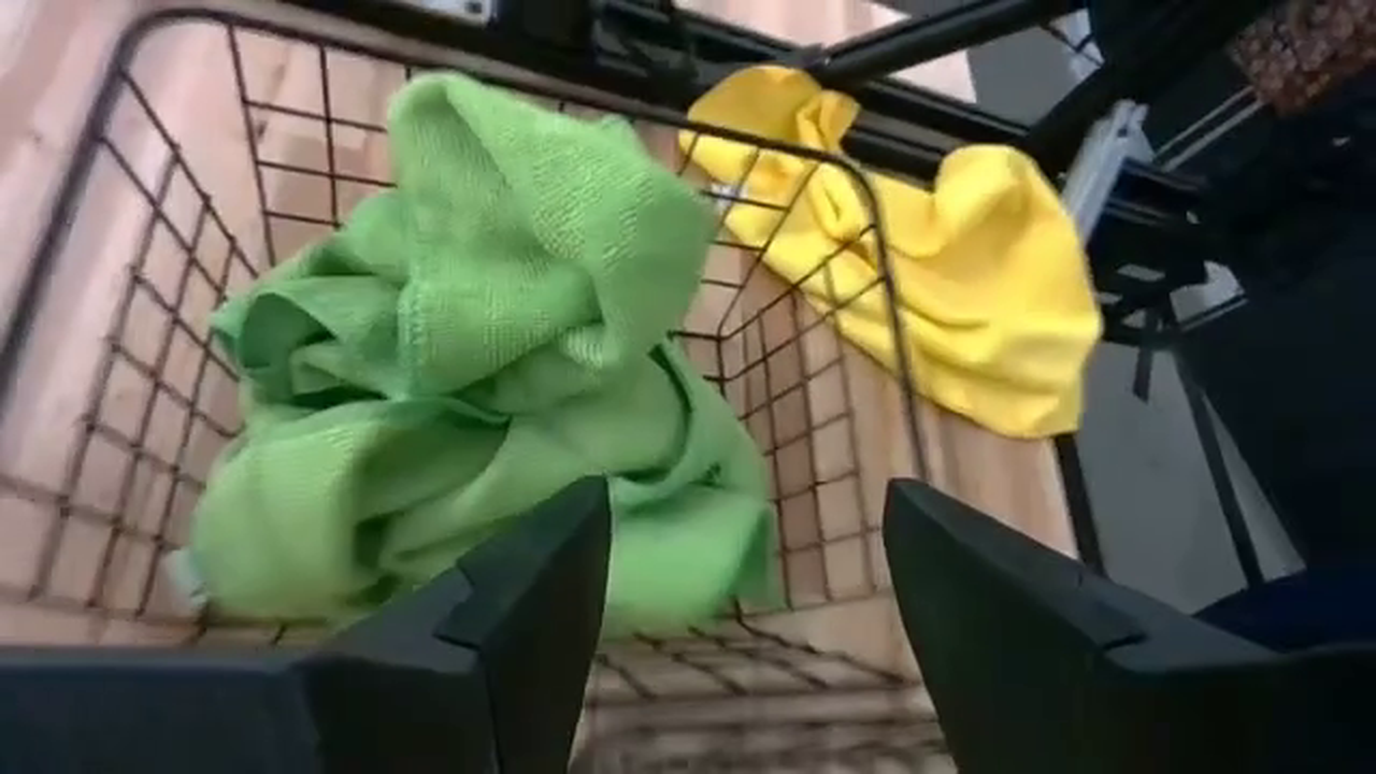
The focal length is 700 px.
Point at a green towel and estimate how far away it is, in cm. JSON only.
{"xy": [465, 373], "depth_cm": 21.8}
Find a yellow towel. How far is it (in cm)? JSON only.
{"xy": [985, 256], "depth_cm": 46.1}
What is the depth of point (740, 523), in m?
0.258
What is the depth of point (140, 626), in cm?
26.0
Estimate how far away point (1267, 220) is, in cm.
58.7
